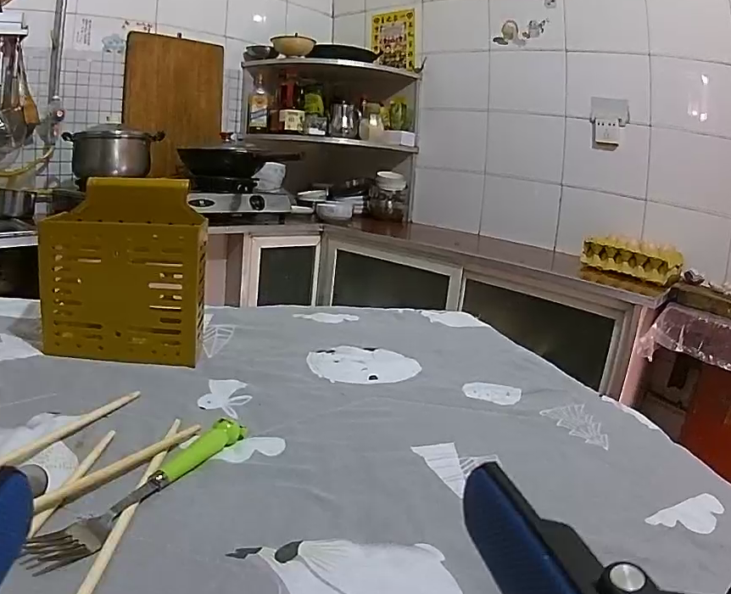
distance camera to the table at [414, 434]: 0.382 metres
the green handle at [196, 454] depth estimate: 0.300 metres
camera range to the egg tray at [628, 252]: 1.394 metres
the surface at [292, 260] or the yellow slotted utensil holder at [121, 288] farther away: the surface at [292, 260]
